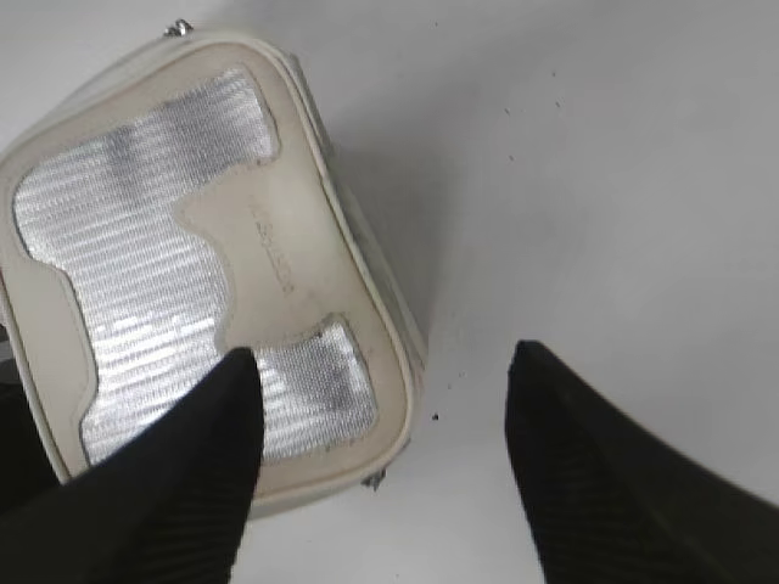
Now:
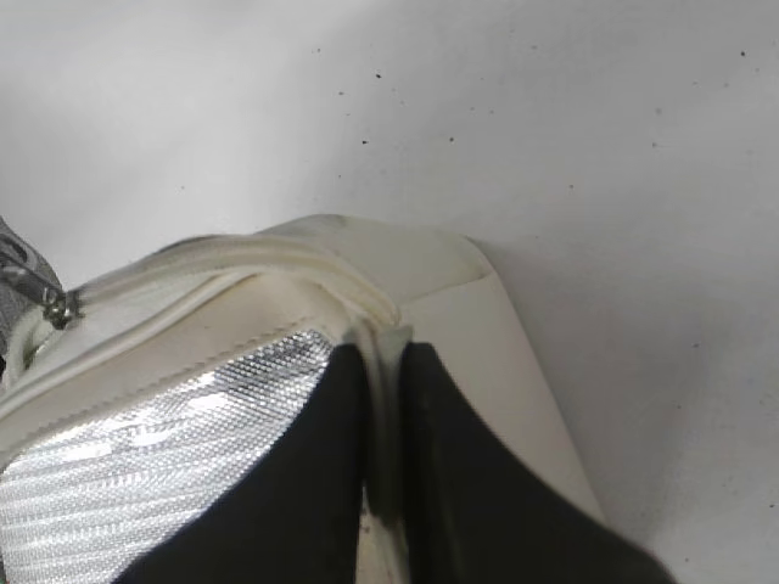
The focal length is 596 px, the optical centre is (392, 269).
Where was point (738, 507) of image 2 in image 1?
[487, 280]
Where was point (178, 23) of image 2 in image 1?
[111, 23]
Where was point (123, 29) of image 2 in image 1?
[65, 28]
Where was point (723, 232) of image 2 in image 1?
[463, 128]
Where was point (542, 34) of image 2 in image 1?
[358, 28]
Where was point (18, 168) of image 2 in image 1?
out of view
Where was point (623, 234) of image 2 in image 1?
[412, 135]
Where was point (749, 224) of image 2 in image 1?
[474, 123]
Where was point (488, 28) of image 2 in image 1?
[327, 25]
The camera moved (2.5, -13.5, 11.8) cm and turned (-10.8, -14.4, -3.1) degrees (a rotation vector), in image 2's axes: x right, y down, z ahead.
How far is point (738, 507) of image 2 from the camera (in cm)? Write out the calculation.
Same point in image 1: (487, 280)
Lens distortion: small
With the camera's turn undone = (487, 280) rotated by (10.8, 14.4, 3.1) degrees = (656, 173)
Shift in y = 173 - 507 = -334 px
Pixels from centre = 173 - 269 = -96 px
Depth = (focal length * move down - pixels from centre * move ahead) / shift = (596 * (-13.5) - (-96) * 11.8) / (-334) = (-8046 - (-1132.8)) / (-334) = -6913.2 / (-334) = 20.7 cm
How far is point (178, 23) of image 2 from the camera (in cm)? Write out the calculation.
Same point in image 1: (111, 23)
Lens distortion: small
With the camera's turn undone = (111, 23) rotated by (10.8, 14.4, 3.1) degrees = (276, -106)
Shift in y = -106 - 23 = -129 px
Pixels from centre = -106 - 269 = -375 px
Depth = (focal length * move down - pixels from centre * move ahead) / shift = (596 * (-13.5) - (-375) * 11.8) / (-129) = (-8046 - (-4425)) / (-129) = -3621 / (-129) = 28.1 cm
